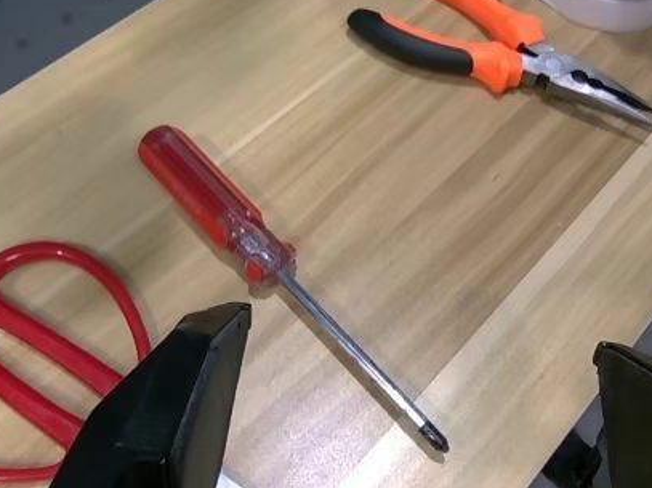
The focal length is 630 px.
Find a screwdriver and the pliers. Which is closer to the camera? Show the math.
Screwdriver: pixel (231, 221), depth ≈ 25.9 cm
Pliers: pixel (515, 61), depth ≈ 30.6 cm
Depths: 25.9 < 30.6
Closer: screwdriver
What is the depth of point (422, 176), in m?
0.286
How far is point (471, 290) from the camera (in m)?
0.260
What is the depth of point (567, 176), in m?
0.285
